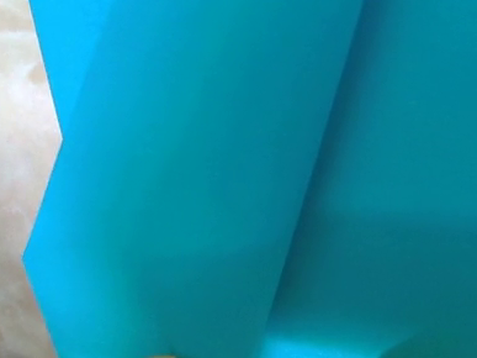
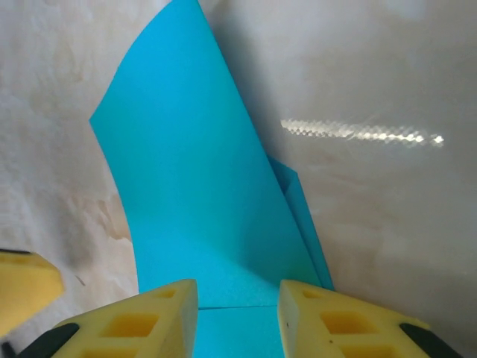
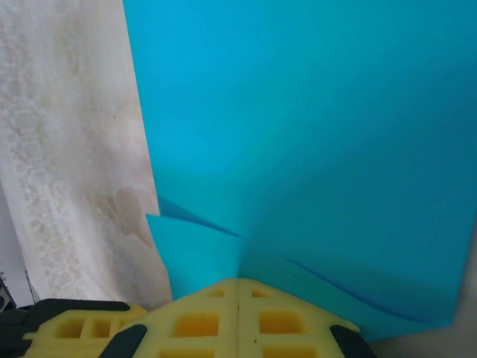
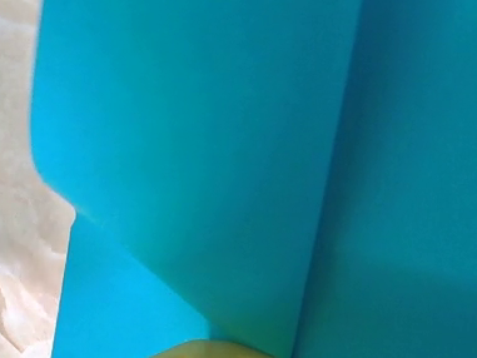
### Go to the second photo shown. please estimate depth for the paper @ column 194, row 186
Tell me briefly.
About 10.7 centimeters from the camera.

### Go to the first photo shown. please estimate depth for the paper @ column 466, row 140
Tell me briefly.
Its depth is about 6.4 centimeters.

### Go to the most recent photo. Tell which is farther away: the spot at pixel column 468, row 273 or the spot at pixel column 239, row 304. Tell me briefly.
My answer is the spot at pixel column 239, row 304.

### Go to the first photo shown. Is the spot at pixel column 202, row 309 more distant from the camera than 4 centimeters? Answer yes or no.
yes

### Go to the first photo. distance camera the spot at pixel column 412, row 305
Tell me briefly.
It's 7.5 centimeters away.

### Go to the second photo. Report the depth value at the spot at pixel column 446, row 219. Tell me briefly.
Depth: 6.2 centimeters.

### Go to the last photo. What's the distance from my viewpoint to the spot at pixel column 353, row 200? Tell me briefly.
Looks like 6.5 centimeters.

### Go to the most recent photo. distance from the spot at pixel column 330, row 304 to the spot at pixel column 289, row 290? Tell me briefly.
It comes to 0.7 centimeters.

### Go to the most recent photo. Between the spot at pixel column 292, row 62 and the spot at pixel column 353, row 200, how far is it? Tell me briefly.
About 1.9 centimeters, straight-line.

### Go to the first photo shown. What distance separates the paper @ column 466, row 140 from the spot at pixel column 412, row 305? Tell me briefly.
It's about 2.8 centimeters.

